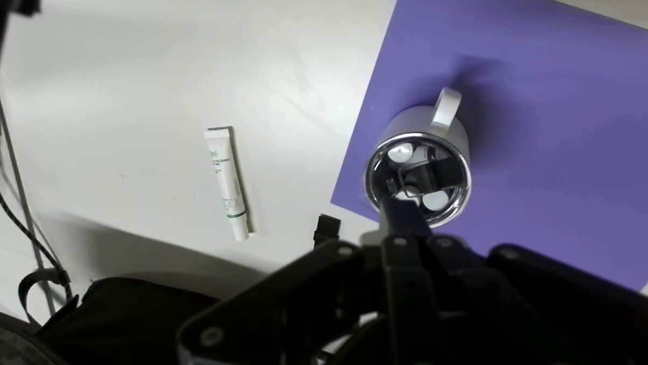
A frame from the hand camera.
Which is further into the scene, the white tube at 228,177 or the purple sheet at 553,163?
the white tube
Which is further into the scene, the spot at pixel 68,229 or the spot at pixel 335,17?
the spot at pixel 68,229
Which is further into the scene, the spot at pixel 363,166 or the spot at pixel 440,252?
the spot at pixel 363,166
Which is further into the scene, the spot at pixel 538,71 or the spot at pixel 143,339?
the spot at pixel 143,339
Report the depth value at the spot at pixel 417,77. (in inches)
~15.0 in
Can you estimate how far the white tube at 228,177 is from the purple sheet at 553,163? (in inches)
~13.8 in
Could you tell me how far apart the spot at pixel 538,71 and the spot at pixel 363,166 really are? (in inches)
~7.4 in
